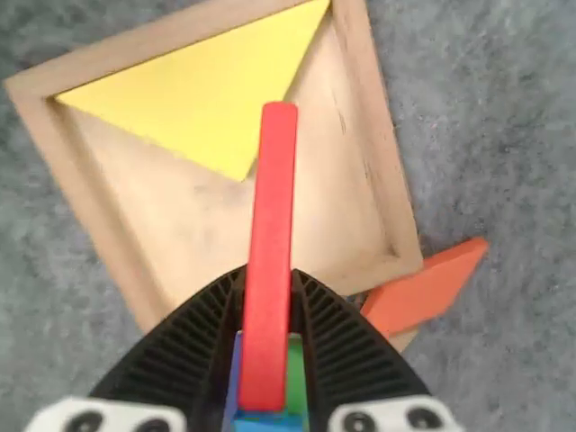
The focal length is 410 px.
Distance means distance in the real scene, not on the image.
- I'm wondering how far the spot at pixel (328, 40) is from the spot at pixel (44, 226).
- about 13.5 centimetres
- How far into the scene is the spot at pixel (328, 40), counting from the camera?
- about 15.4 centimetres
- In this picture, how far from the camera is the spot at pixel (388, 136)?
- about 16.6 centimetres
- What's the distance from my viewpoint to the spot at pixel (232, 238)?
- about 17.6 centimetres
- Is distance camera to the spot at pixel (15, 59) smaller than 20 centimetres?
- yes
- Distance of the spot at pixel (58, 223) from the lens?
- about 16.8 centimetres
